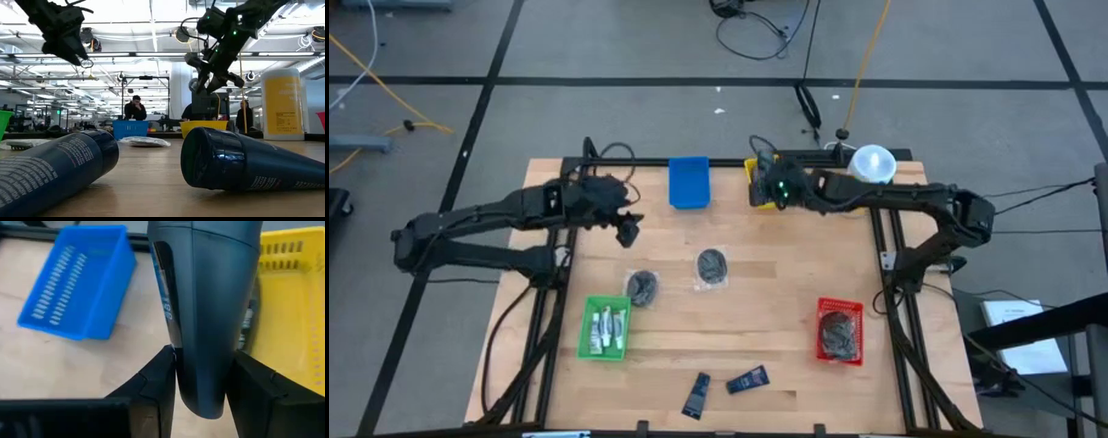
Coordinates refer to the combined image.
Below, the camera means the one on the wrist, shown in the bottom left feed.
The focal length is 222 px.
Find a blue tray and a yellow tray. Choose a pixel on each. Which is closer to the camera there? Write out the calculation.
Blue tray: pixel (80, 280), depth ≈ 34.1 cm
Yellow tray: pixel (298, 308), depth ≈ 22.5 cm
Depths: 22.5 < 34.1
Closer: yellow tray
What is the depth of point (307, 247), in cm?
20.5
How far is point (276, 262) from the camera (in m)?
0.232
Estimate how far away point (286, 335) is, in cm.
22.1
